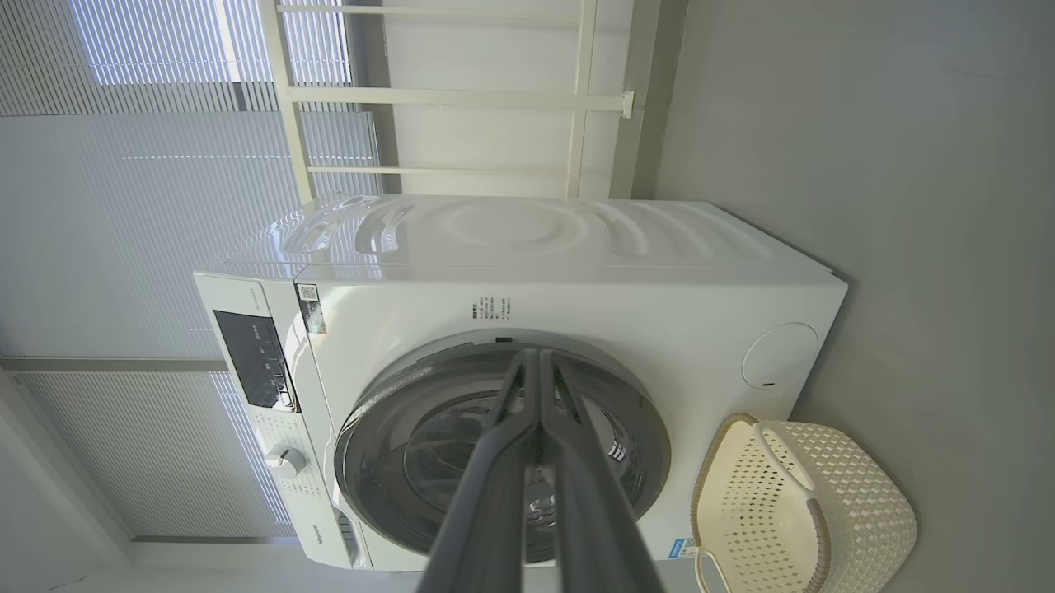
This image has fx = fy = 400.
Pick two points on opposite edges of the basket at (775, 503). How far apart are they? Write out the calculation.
Real size ≈ 29.4 cm
Edges: (692, 503), (907, 503)
Apparent size = 907 - 692 = 215 px
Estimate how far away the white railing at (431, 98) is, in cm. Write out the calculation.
Real size ≈ 92.7 cm
Edges: (279, 101), (633, 96)
Apparent size = √((633 - 279)² + (101 - 96)²) = 354 px
Depth = focal length × real size / apparent size = 400 × 92.7 / 354 = 104.7 cm
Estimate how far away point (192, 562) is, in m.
1.952
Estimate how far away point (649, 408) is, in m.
0.496
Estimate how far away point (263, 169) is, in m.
1.254
